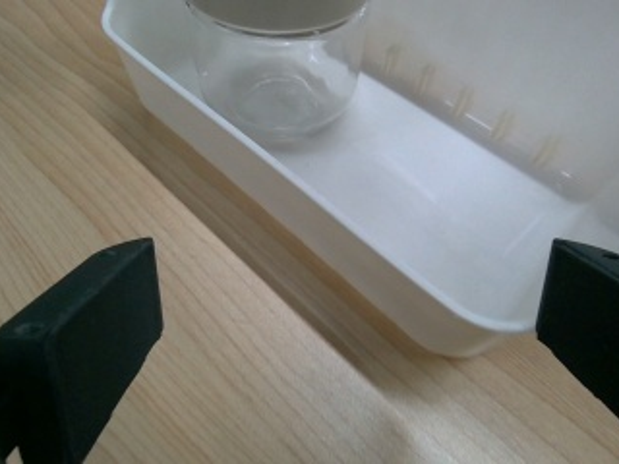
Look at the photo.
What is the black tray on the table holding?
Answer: The tray is white; it holds a glass jar.
Which of these two is further from the camera: pixel (213, 323), pixel (416, 103)?
Answer: pixel (416, 103)
Pixel (341, 57) is less than 10 cm from camera, true? Return a boolean.
Answer: false
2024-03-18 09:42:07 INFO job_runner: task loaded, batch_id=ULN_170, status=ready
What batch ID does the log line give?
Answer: The batch ID in the log line is ULN_170.
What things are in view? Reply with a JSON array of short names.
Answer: ["tray", "glass jar", "translucent plastic item", "wood-grain surface", "gripper fingers"]
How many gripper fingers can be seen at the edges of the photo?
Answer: Two
What distance separates pixel (397, 113) from the camera? I need it in centimetres.
Answer: 23.7
Tell me how far into the scene the white tray near (443, 319) sits, measured from the camera. I need it in centimetres.
Answer: 12.6
